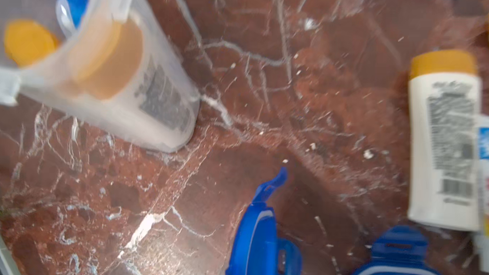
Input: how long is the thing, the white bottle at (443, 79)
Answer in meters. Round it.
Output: 0.12 m
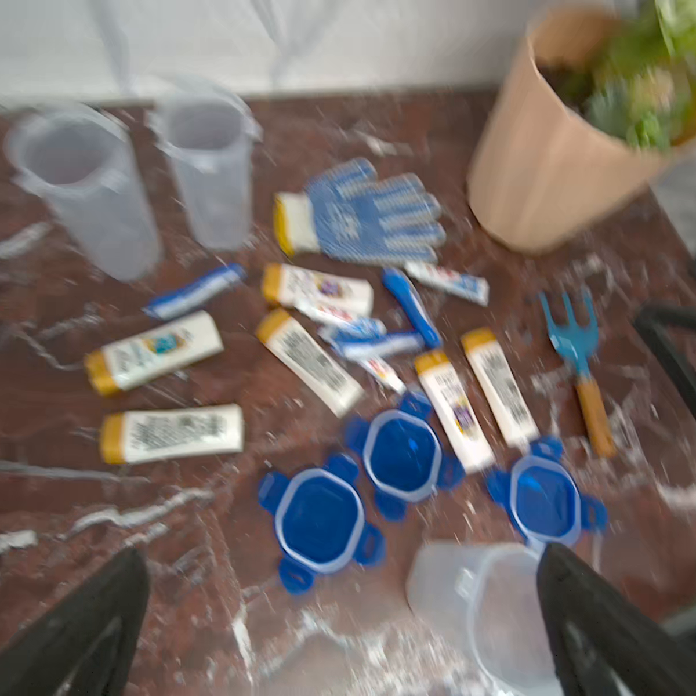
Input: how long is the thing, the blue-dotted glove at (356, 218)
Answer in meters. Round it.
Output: 0.22 m
